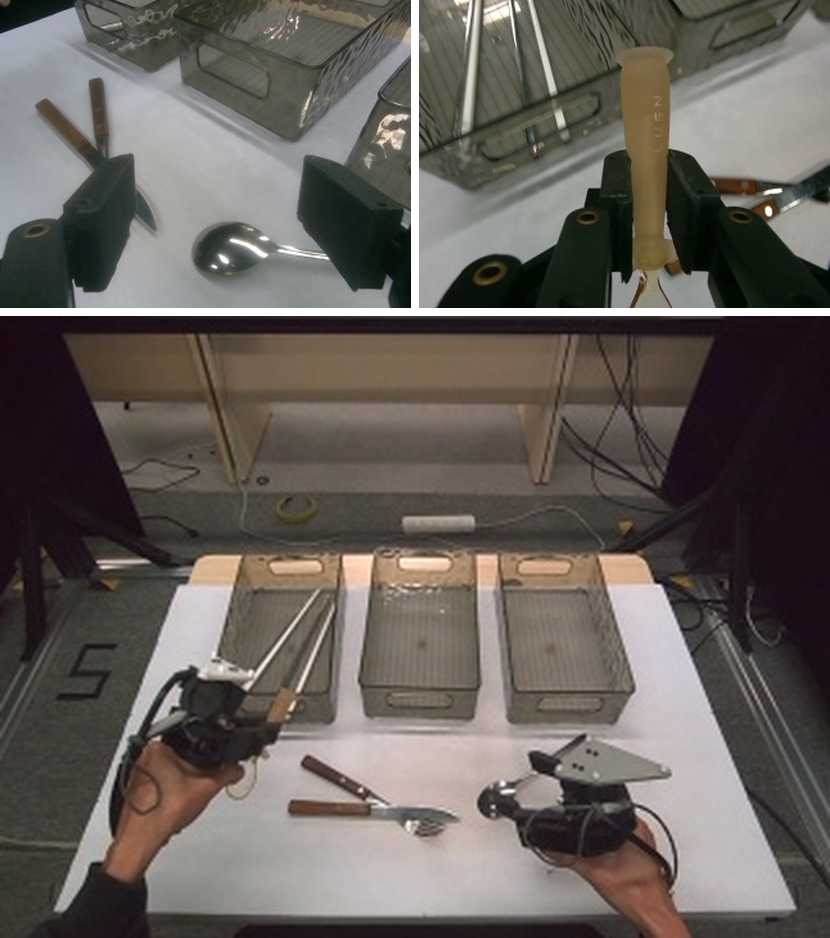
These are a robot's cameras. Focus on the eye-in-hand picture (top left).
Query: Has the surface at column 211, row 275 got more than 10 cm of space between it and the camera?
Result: Yep.
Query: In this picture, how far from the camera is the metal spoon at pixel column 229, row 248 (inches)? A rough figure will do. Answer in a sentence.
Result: The depth of the metal spoon at pixel column 229, row 248 is 7 in.
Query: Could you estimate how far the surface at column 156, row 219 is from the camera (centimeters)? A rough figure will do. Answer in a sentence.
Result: The estimated depth of the surface at column 156, row 219 from the camera is 21 cm.
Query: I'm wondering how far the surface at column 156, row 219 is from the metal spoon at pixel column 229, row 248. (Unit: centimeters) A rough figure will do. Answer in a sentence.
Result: The actual distance between the metal spoon at pixel column 229, row 248 and the surface at column 156, row 219 is close to 6 cm.
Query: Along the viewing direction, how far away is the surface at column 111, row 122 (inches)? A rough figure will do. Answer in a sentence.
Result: The distance between the lens and the surface at column 111, row 122 is 11 in.
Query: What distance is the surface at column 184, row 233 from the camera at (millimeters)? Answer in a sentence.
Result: The distance from the camera to the surface at column 184, row 233 is 199 mm.
